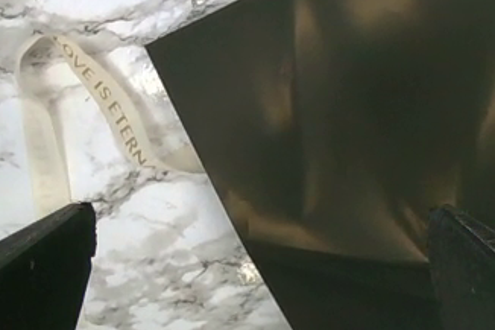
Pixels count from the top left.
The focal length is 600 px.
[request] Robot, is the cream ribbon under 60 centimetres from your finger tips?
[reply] yep
